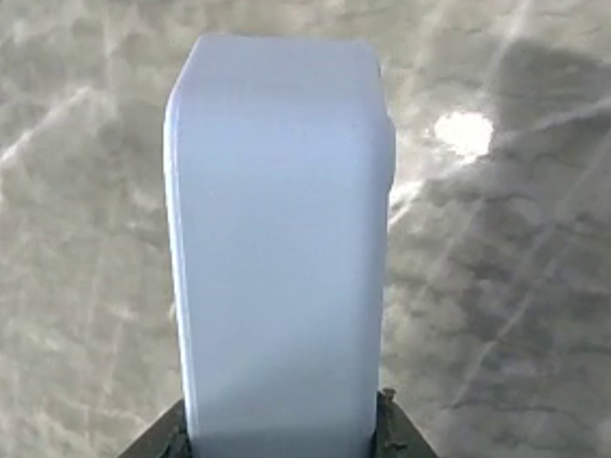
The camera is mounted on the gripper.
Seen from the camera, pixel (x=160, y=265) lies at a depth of 9.8 in.
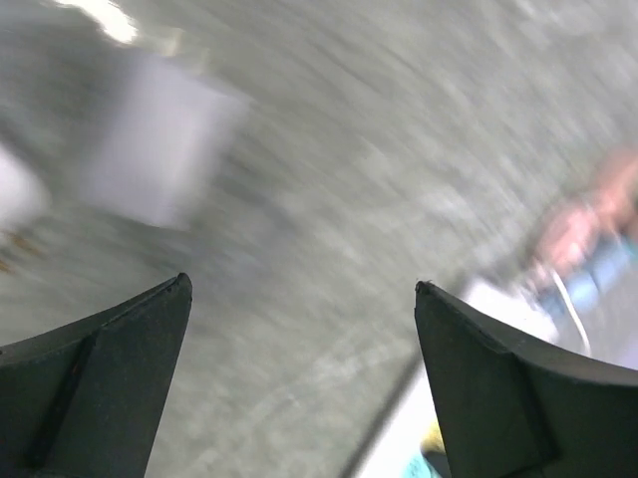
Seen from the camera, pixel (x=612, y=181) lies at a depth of 16.4 in.
